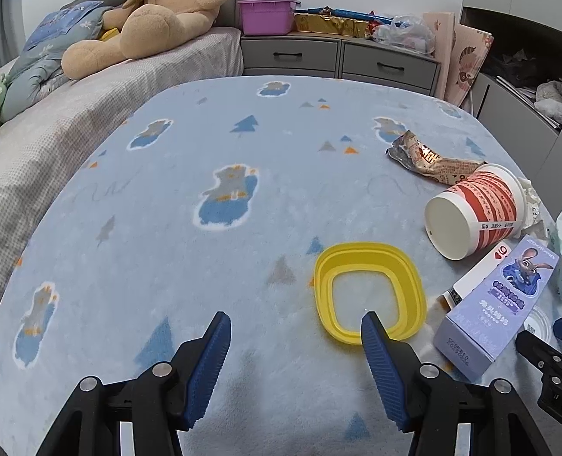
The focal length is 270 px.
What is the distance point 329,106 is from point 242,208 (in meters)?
0.253

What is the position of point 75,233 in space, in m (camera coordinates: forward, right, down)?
(0.218, -0.218, -0.002)

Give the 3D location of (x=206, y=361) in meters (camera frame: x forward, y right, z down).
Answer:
(0.081, -0.027, 0.046)

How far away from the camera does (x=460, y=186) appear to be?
171mm

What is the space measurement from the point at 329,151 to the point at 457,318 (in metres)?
0.219

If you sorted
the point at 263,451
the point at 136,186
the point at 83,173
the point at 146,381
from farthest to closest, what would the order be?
the point at 83,173 > the point at 136,186 > the point at 263,451 > the point at 146,381

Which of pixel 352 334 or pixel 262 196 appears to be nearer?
pixel 352 334

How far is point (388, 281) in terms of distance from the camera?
0.574 feet

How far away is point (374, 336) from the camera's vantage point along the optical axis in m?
0.095

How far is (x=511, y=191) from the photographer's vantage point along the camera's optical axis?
153 millimetres

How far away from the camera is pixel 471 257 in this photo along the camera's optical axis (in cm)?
18.8

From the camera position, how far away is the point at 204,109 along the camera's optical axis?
15.11 inches

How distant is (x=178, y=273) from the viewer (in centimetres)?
18.5

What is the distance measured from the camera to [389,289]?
171 millimetres

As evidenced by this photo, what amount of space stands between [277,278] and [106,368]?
140mm

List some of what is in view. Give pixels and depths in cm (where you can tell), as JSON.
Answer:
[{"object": "snack wrapper", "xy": [427, 158], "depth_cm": 25.8}, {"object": "yellow ring lid", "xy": [369, 293]}, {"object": "purple tub", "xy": [265, 16]}, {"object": "teddy bear", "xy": [152, 20]}, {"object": "blue blanket-covered table", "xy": [207, 158], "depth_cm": 28.4}]

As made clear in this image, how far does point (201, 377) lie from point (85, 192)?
0.305m

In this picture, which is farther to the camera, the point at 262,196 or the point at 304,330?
the point at 262,196
